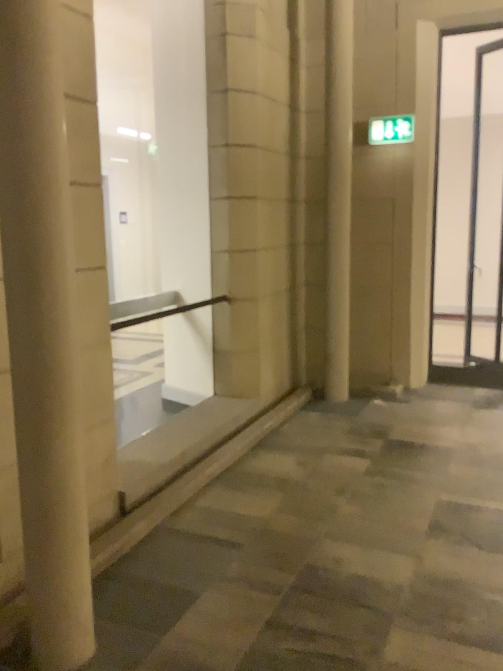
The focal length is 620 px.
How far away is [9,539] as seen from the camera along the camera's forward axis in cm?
260

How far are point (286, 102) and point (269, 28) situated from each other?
1.84ft

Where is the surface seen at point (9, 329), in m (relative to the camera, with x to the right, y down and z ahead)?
(-0.80, -0.02, 2.03)

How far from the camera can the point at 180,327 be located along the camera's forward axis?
15.9 ft

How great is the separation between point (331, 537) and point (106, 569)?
3.46ft

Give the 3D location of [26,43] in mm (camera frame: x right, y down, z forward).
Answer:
(-671, -872, 1816)

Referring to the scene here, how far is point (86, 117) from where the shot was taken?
9.42 ft

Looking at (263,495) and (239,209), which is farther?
(239,209)

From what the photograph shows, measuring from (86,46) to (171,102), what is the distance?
2073 millimetres

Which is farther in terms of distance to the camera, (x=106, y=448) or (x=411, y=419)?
(x=411, y=419)

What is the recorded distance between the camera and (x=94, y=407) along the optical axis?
10.3 feet

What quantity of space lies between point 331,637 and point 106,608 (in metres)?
0.89

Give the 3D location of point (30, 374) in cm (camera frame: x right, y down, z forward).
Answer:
(-72, 13, 202)

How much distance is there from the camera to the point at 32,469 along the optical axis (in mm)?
2071

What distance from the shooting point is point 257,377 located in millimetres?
4981

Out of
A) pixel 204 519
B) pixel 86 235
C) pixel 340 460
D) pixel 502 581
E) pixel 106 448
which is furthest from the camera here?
pixel 340 460

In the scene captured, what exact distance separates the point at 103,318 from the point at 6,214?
136 cm

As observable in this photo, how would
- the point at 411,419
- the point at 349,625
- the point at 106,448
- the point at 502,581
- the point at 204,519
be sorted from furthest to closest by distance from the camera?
1. the point at 411,419
2. the point at 106,448
3. the point at 204,519
4. the point at 502,581
5. the point at 349,625

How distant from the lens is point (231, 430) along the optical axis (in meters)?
4.39

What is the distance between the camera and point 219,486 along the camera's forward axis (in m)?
3.57

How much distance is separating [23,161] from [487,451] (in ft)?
11.0

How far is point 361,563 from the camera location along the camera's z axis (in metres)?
2.79

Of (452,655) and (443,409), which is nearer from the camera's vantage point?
(452,655)
